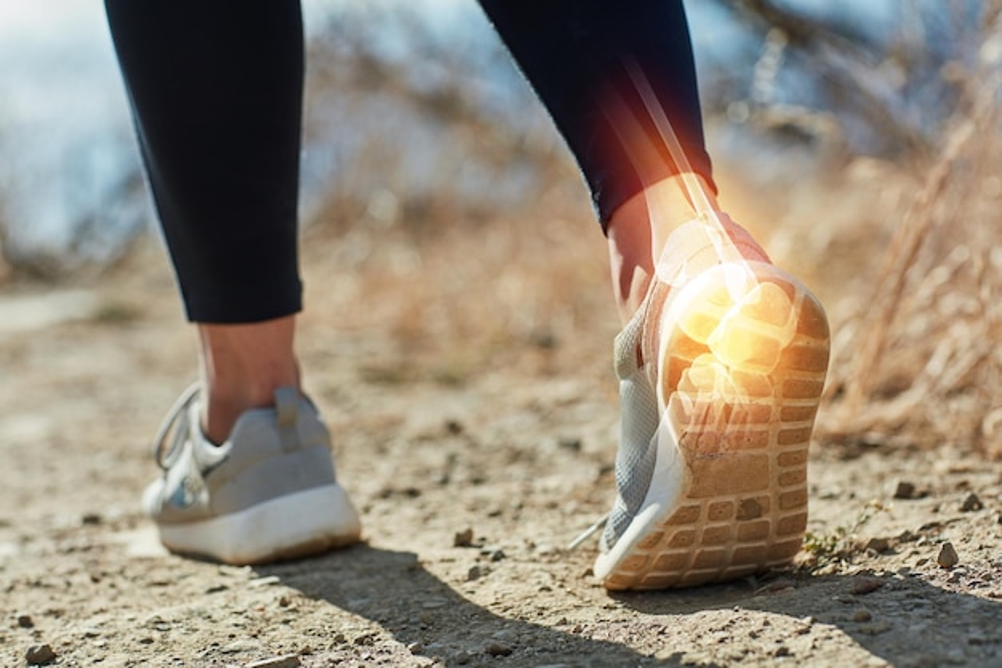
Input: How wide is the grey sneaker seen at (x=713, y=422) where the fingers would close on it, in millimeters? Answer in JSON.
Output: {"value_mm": 99}
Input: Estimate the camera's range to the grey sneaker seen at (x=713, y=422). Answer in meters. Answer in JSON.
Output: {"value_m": 1.000}
